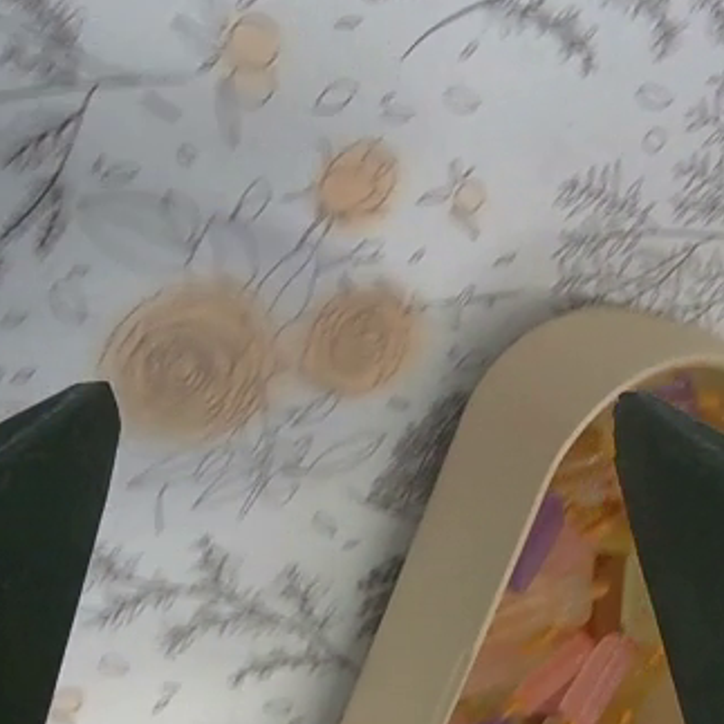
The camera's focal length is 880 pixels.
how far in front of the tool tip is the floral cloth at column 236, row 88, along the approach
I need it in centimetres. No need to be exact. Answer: 7 cm.
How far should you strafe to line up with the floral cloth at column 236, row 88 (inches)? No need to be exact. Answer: Maybe 1 in to the left.
